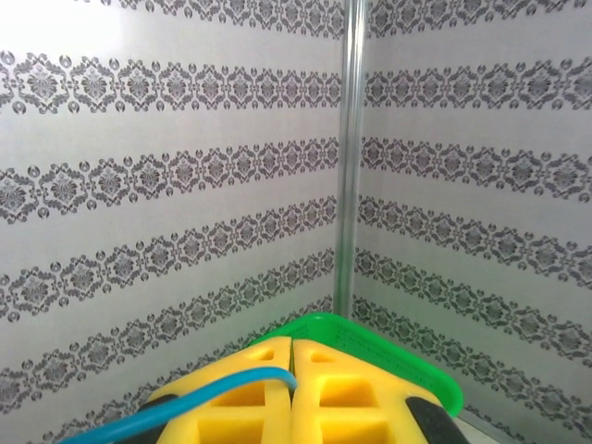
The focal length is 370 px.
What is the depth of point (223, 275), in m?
0.708
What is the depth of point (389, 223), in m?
0.818
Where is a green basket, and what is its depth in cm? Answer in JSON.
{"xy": [327, 328], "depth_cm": 86.4}
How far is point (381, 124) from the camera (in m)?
0.774
